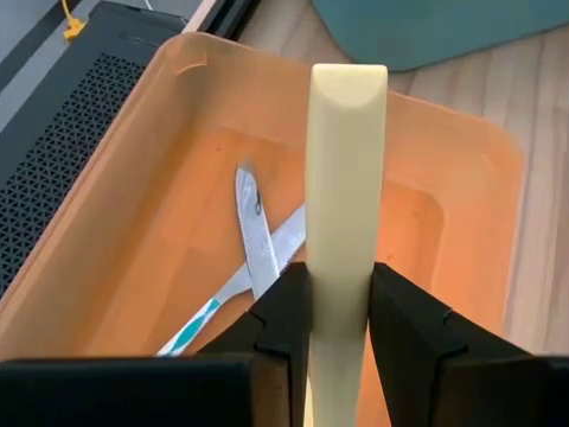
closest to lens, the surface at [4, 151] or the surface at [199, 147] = the surface at [199, 147]
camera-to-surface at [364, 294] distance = 9.8 centimeters
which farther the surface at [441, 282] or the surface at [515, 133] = the surface at [515, 133]
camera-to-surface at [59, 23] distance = 142.0 centimeters
